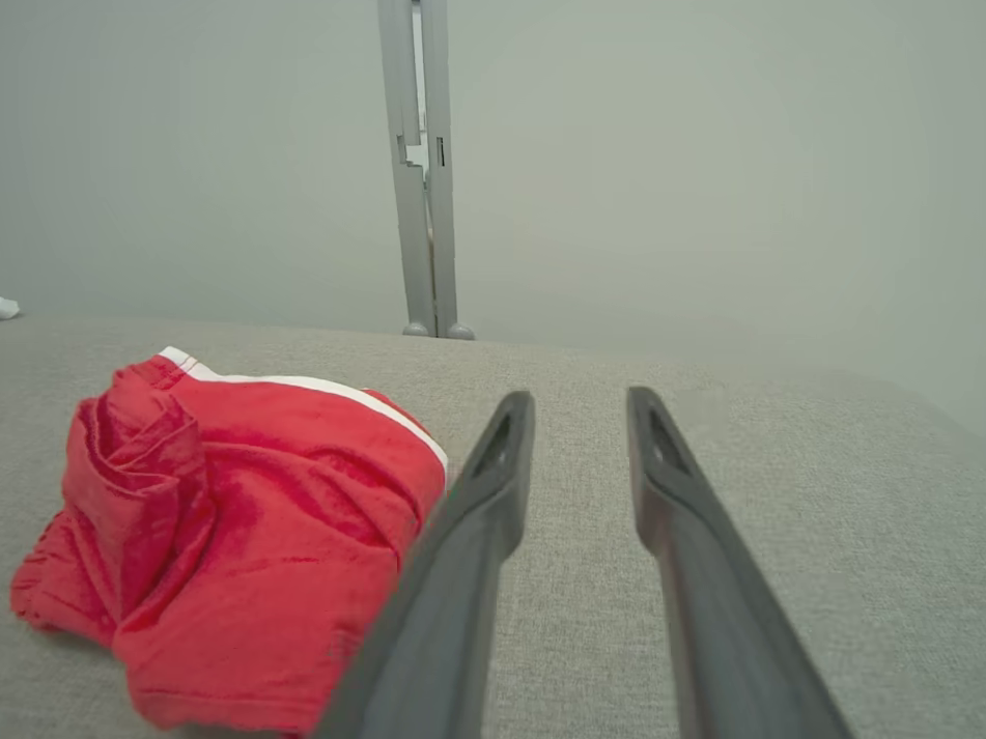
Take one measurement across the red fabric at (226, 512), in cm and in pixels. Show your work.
Real span ~ 13.9 cm
Edge pixels: (132, 699), (292, 385)
Apparent span = sqrt((292 - 132)**2 + (699 - 385)**2) = 352 px
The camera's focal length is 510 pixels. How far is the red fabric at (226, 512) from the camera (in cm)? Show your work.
Depth = focal length * real span / apparent span = 510 * 13.9 / 352 = 20.1 cm
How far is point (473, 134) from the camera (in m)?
0.660
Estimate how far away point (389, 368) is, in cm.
40.1
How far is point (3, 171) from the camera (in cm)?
68.3
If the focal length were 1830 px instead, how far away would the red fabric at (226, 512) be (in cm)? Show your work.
Depth = focal length * real span / apparent span = 1830 * 13.9 / 352 = 72.3 cm
